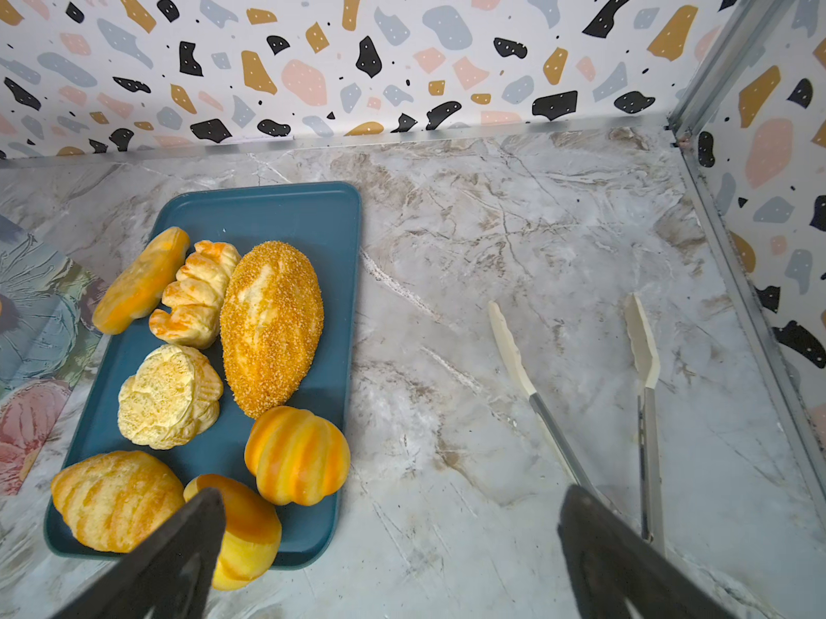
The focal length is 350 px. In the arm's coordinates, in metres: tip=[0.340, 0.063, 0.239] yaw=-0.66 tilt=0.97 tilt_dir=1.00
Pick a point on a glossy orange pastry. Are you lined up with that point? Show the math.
Glossy orange pastry: at (298, 454)
Spot straight below the gripper: (424, 507)
Offset right in the image ≈ -0.091 m
Offset up in the image ≈ 0.034 m
Image right, in the arm's axes = (cos(yaw), sin(yaw)) = (cos(-0.66), sin(-0.66)) = (0.790, -0.613)
Image up, in the arm's axes = (-sin(yaw), cos(yaw)) = (0.613, 0.790)
Move = offset right · image right + offset up · image up = -0.091 · (0.790, -0.613) + 0.034 · (0.613, 0.790) = (-0.051, 0.083) m
Target = tip + move = (0.340, 0.063) + (-0.051, 0.083) = (0.289, 0.146) m
Distance to move = √((-0.051)² + 0.083²) = 0.097 m
Lined up (within 0.02 m)? 0.097 ≥ 0.02, so no
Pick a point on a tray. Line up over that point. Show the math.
Tray: at (308, 215)
Spot straight below the gripper: (424, 507)
Offset right in the image ≈ -0.127 m
Offset up in the image ≈ 0.301 m
Image right, in the arm's axes = (cos(yaw), sin(yaw)) = (cos(-0.66), sin(-0.66)) = (0.790, -0.613)
Image up, in the arm's axes = (-sin(yaw), cos(yaw)) = (0.613, 0.790)
Move = offset right · image right + offset up · image up = -0.127 · (0.790, -0.613) + 0.301 · (0.613, 0.790) = (0.084, 0.316) m
Target = tip + move = (0.340, 0.063) + (0.084, 0.316) = (0.424, 0.379) m
Distance to move = √(0.084² + 0.316²) = 0.327 m
Lined up to begin with (within 0.02 m)? 0.327 ≥ 0.02, so no
